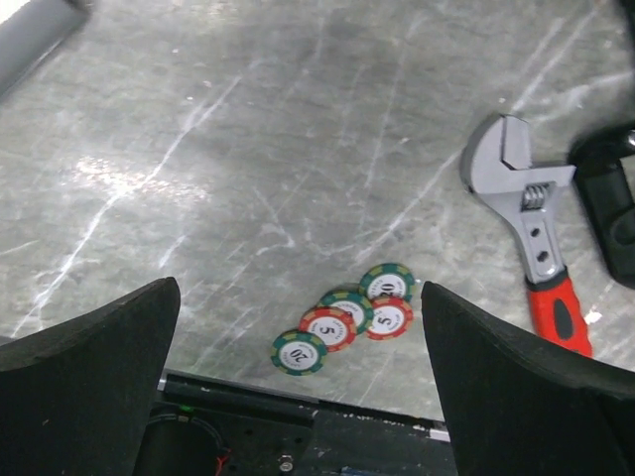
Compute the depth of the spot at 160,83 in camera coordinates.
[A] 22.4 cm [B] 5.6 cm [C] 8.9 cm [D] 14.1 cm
[A]
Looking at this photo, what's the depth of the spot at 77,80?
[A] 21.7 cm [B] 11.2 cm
[A]
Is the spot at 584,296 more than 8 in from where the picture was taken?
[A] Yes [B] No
[A]
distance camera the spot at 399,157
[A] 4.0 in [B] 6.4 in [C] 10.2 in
[C]
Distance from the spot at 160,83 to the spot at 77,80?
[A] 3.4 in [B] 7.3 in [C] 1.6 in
[C]
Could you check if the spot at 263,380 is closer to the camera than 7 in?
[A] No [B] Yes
[A]
